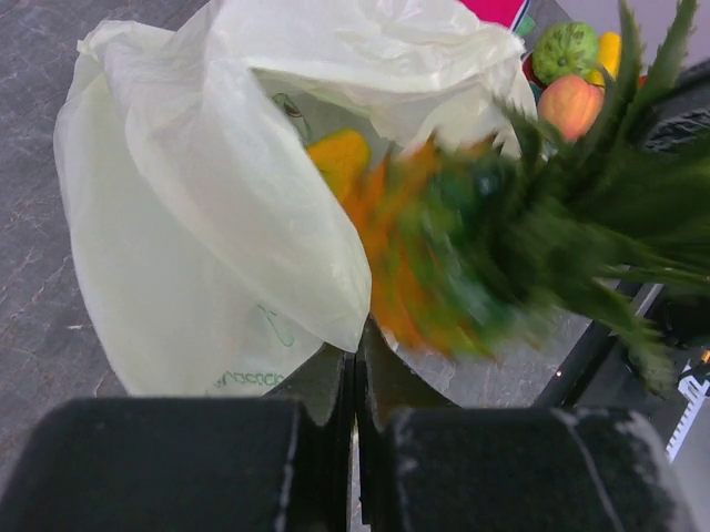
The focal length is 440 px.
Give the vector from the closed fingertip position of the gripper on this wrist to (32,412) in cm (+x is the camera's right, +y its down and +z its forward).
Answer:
(-23.5, 8.6, 16.0)

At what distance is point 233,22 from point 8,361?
0.315m

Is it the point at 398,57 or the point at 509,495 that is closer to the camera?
the point at 509,495

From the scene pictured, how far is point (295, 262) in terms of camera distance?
115mm

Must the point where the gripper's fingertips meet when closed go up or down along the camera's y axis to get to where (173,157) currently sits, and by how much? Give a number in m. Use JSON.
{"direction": "up", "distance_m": 0.051}

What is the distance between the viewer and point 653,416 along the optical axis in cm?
48.0

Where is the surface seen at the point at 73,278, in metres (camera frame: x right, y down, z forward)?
(-0.227, 0.009, 0.341)

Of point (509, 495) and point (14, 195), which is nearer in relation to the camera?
point (509, 495)

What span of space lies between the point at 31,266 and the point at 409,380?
0.361 metres

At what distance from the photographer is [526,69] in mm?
542

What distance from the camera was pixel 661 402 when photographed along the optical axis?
0.490 metres

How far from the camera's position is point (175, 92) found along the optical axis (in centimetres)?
12.9

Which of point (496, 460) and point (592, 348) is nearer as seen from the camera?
point (496, 460)

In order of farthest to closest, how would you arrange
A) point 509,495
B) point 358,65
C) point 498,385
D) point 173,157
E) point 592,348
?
point 592,348 → point 498,385 → point 358,65 → point 173,157 → point 509,495

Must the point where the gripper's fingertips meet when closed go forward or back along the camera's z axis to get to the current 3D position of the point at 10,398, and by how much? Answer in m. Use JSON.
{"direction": "forward", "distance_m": 0.158}

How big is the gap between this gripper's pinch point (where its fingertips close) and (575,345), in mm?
416

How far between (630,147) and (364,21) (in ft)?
0.353

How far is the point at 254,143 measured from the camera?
4.57 inches

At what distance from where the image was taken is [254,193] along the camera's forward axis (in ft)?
0.376

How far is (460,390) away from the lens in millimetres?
419

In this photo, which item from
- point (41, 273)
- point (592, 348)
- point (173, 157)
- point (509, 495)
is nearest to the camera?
point (509, 495)

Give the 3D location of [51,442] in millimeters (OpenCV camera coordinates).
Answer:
(-23, 13, 32)

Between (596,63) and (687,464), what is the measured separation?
18.56 inches

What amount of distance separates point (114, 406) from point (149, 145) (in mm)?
116

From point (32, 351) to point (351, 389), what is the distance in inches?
13.33

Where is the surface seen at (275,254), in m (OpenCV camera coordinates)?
(-0.023, -0.004, 0.117)

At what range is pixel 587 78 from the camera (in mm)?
521
